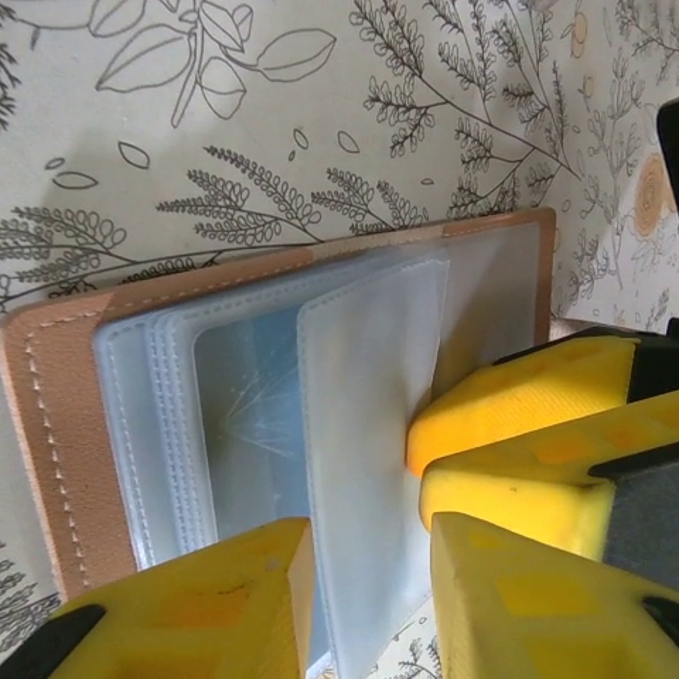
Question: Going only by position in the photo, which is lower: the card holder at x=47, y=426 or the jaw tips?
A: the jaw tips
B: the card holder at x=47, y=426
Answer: A: the jaw tips

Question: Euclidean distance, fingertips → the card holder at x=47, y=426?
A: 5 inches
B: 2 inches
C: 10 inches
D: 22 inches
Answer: B: 2 inches

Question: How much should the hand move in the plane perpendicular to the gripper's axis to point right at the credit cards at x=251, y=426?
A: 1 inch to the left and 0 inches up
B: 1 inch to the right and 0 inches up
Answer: A: 1 inch to the left and 0 inches up

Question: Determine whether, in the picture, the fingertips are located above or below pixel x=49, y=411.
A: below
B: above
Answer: A: below

